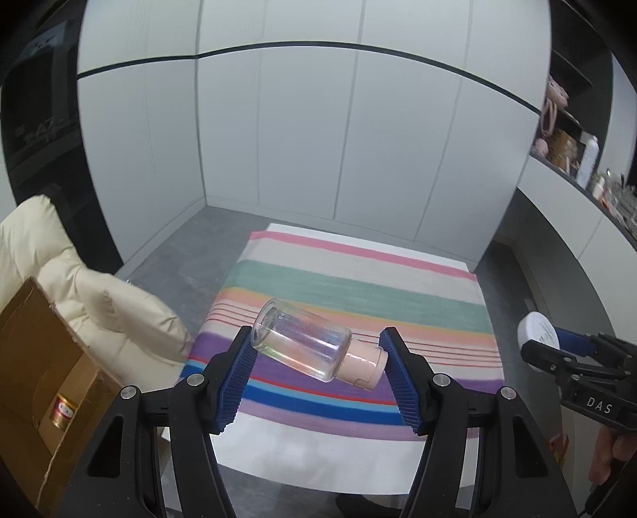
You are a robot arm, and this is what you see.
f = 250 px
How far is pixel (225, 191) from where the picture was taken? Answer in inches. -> 56.6 in.
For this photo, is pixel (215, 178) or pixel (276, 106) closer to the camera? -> Pixel (276, 106).
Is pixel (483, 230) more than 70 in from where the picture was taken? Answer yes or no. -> No.
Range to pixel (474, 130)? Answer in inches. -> 31.8 in.
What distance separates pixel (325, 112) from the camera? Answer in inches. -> 38.6 in.
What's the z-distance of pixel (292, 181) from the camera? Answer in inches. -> 50.2 in.
